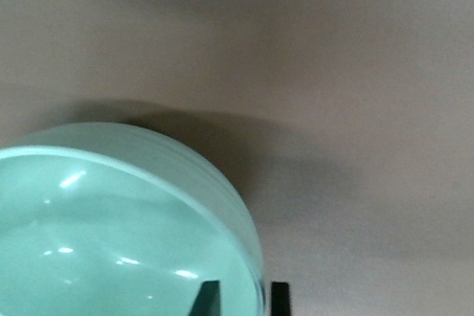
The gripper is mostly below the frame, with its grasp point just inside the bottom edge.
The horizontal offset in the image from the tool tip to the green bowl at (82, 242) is 9 cm left.
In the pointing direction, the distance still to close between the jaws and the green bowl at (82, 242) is 4 cm.
